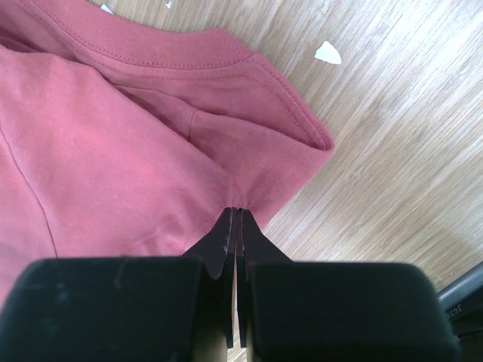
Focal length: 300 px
Prompt: On which side of the small white scrap do the gripper's jaws appear in the photo, left or right?
Response: Left.

Prompt: For the small white scrap, the stationary target, which direction must the cloth seen at [113, 151] be moved horizontally in the image?
Response: Right.

Prompt: I need the image direction: is the cloth seen at [113, 151] up or down from the small white scrap in this shot?
Response: Down.

